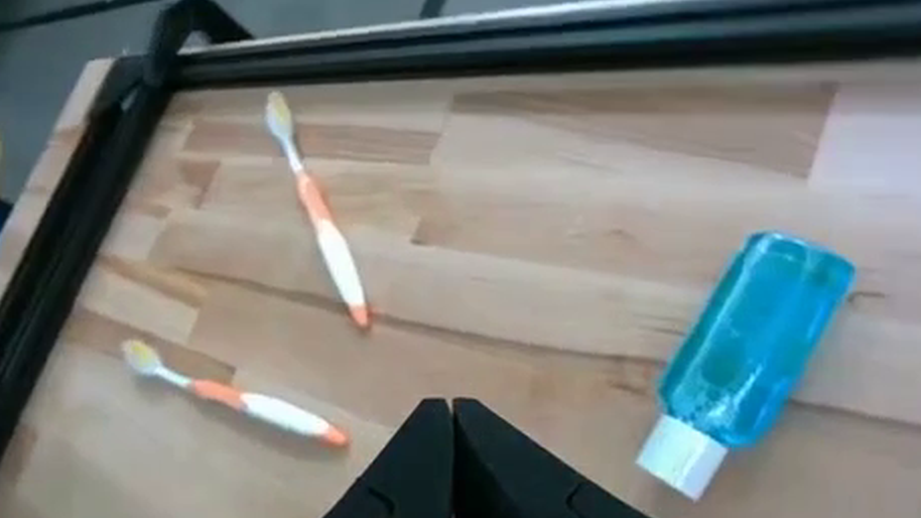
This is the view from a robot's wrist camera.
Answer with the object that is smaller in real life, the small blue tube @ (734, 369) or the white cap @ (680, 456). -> white cap
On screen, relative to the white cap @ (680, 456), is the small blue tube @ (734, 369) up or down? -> up
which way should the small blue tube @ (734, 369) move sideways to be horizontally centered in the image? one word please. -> left
